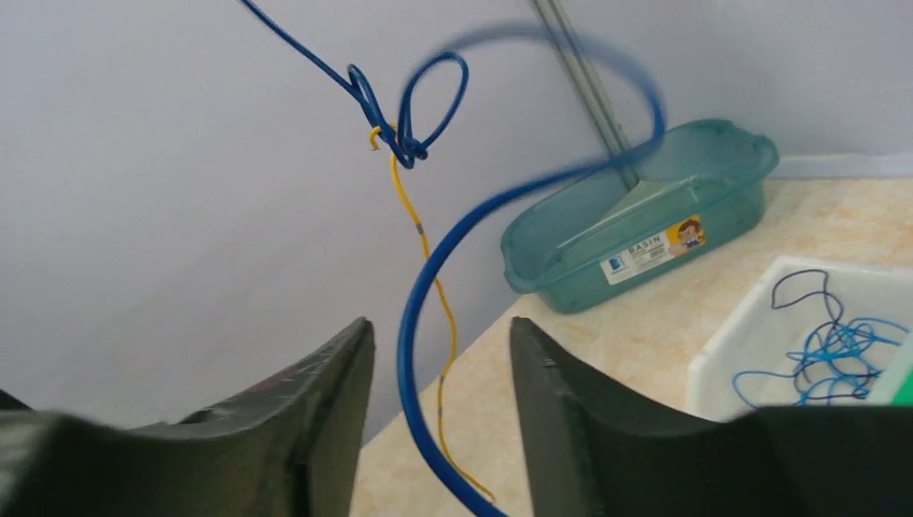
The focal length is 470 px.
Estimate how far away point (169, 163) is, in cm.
56.5
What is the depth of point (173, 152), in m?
0.56
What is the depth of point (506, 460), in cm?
50.9
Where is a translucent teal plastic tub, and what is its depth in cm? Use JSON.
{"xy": [609, 231], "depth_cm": 75.2}
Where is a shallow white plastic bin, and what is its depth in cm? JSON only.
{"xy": [762, 333], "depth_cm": 39.1}
